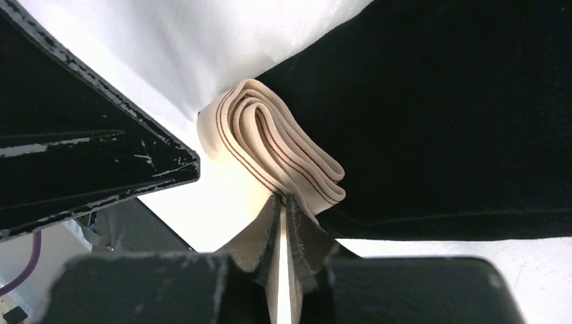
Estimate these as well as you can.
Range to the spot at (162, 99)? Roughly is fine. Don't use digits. Nineteen centimetres
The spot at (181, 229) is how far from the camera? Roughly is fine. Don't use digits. Twenty-three centimetres
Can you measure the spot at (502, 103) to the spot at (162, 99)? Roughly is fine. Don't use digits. Eighteen centimetres
